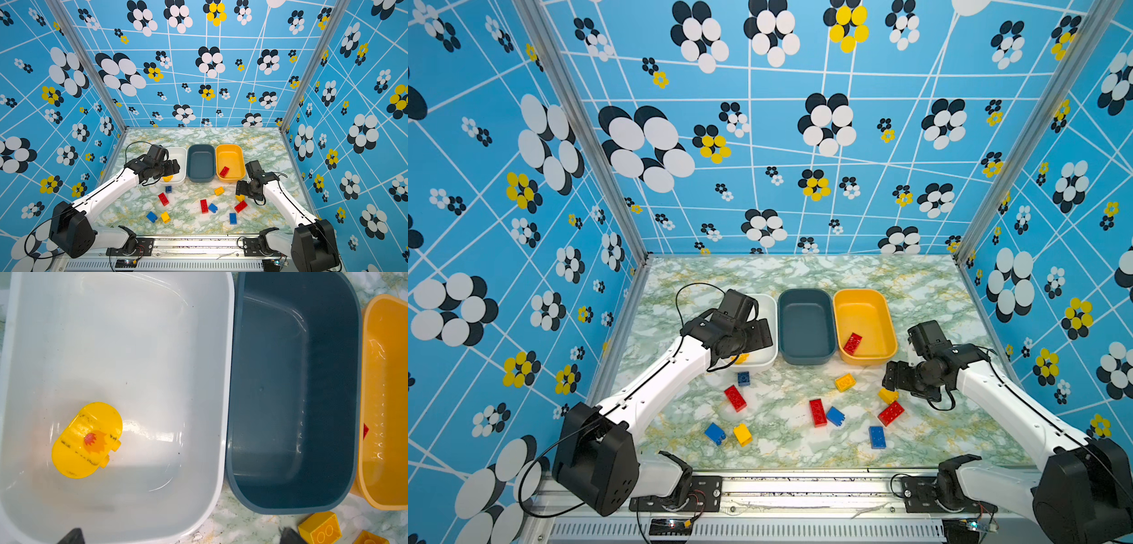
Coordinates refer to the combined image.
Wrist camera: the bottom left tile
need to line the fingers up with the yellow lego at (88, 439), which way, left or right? left
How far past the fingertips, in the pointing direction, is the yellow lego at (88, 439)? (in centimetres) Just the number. 9.3
